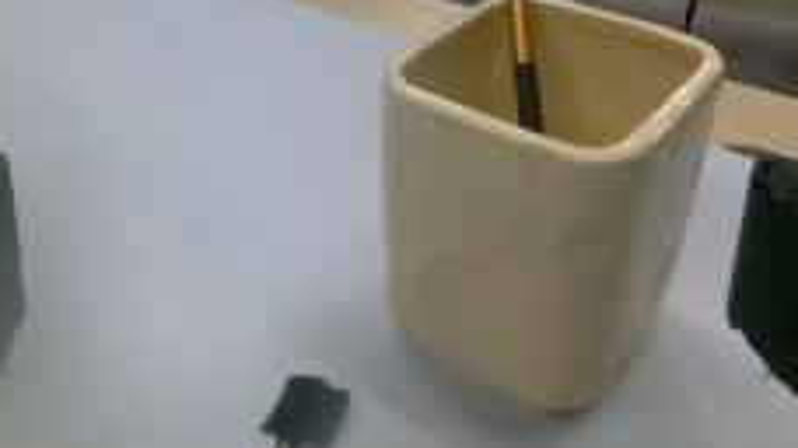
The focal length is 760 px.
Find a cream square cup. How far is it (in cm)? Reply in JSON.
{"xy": [537, 218], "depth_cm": 20.6}
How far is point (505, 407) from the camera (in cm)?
25.8
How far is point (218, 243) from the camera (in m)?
0.337
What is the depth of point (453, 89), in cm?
26.6
